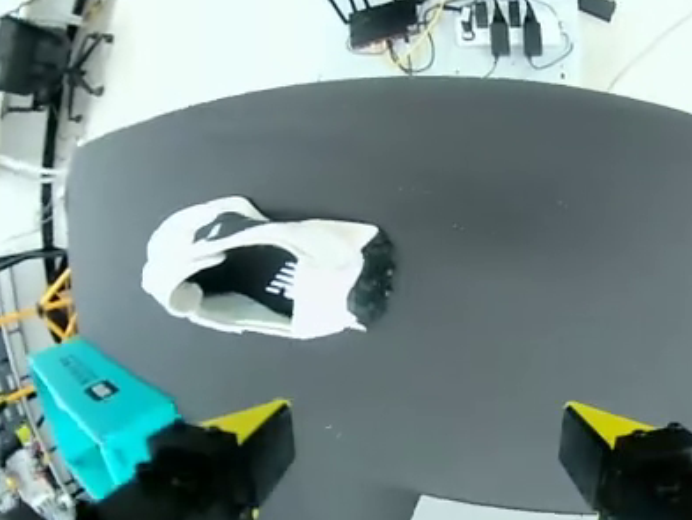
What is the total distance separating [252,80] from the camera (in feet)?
4.23

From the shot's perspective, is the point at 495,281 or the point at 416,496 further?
the point at 416,496

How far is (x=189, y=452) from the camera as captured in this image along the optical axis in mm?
69

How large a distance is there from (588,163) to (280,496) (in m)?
0.54

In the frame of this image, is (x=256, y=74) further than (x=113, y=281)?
Yes

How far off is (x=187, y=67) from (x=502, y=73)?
139.2cm

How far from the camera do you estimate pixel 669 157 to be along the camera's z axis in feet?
0.66

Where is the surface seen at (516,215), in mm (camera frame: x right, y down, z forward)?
(132, -36, 268)

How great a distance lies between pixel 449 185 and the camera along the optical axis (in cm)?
28.9

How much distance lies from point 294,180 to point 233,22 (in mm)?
1417

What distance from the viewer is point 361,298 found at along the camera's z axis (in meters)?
0.28

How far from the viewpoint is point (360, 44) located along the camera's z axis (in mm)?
927

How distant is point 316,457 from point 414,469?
123 mm

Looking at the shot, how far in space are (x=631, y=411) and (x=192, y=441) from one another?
0.34 m

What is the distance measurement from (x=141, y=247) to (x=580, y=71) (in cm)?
102.6

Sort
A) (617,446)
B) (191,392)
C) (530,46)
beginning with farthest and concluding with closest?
(530,46) > (191,392) > (617,446)

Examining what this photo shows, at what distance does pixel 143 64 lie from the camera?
1.63 meters

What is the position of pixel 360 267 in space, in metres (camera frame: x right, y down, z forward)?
(0.010, 0.005, 0.273)

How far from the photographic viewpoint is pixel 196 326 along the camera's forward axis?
1.491 ft

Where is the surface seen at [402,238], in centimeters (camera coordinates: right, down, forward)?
(4.8, -1.8, 31.3)

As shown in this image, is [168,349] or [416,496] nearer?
[416,496]

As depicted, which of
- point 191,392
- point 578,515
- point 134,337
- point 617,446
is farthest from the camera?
point 134,337

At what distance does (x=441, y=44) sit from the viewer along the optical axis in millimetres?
842
